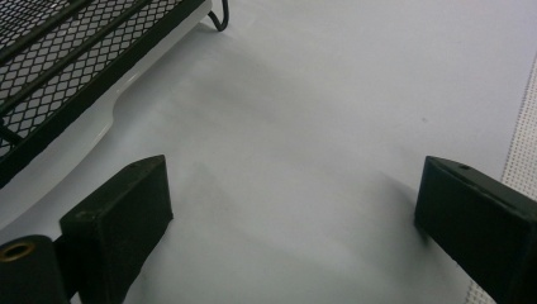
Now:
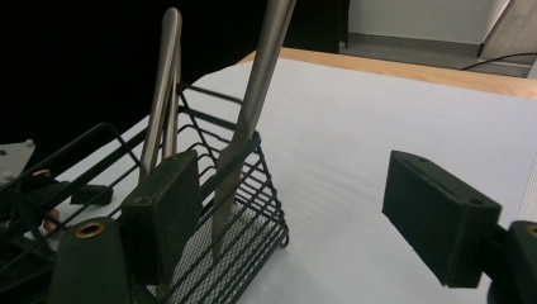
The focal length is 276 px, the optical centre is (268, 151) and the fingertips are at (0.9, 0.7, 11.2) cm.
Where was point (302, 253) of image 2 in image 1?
[249, 38]
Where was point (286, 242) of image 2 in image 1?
[224, 23]
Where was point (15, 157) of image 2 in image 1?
out of view
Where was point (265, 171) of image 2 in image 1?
out of view
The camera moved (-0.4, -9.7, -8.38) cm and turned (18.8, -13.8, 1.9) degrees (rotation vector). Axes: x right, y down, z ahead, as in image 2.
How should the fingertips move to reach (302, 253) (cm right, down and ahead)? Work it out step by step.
Match in image 1: (249, 38)
Lens distortion: small
Without the rotation = (249, 38) rotated by (-18.8, 13.8, -1.9) degrees = (313, 134)
Shift in y = 134 - 253 = -119 px
Pixels from centre = 134 - 151 = -17 px
Depth = (focal length * move down - pixels from centre * move ahead) / shift = (276 * (-9.7) - (-17) * (-8.38)) / (-119) = (-2677.2 - 142.46) / (-119) = -2819.66 / (-119) = 23.7 cm
Right of the camera = (x - centre x) * depth / focal length = (302 - 268) * 23.7 / 276 = 2.9 cm
Down from the camera = (y - centre y) * depth / focal length = (253 - 151) * 23.7 / 276 = 8.8 cm
From the fingertips = (right, down, depth) - fingertips = (2.9, 8.8, 23.7) - (0.9, 0.7, 11.2) = (2.0, 8.1, 12.5) cm
If I closed now, would that point be between the fingertips? no
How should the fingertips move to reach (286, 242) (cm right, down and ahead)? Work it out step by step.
Match in image 1: (224, 23)
Lens distortion: small
Without the rotation = (224, 23) rotated by (-18.8, 13.8, -1.9) degrees = (290, 123)
Shift in y = 123 - 242 = -119 px
Pixels from centre = 123 - 151 = -28 px
Depth = (focal length * move down - pixels from centre * move ahead) / shift = (276 * (-9.7) - (-28) * (-8.38)) / (-119) = (-2677.2 - 234.64) / (-119) = -2911.84 / (-119) = 24.5 cm
Right of the camera = (x - centre x) * depth / focal length = (286 - 268) * 24.5 / 276 = 1.6 cm
Down from the camera = (y - centre y) * depth / focal length = (242 - 151) * 24.5 / 276 = 8.1 cm
From the fingertips = (right, down, depth) - fingertips = (1.6, 8.1, 24.5) - (0.9, 0.7, 11.2) = (0.7, 7.4, 13.3) cm
If I closed now, would that point be between the fingertips? no
